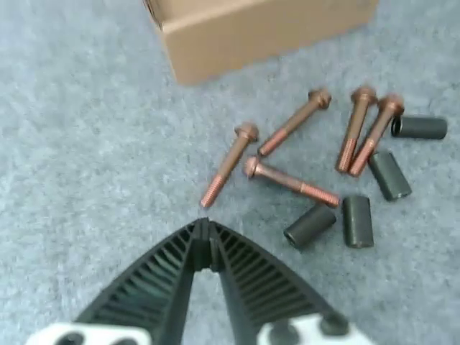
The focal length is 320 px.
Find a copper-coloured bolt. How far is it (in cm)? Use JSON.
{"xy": [246, 132], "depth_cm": 25.2}
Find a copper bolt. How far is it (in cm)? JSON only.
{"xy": [318, 97], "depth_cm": 26.0}
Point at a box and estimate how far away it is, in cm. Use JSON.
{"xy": [211, 37], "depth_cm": 24.5}
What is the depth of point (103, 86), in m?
0.295
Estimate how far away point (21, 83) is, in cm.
30.3
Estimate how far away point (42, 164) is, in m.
0.269
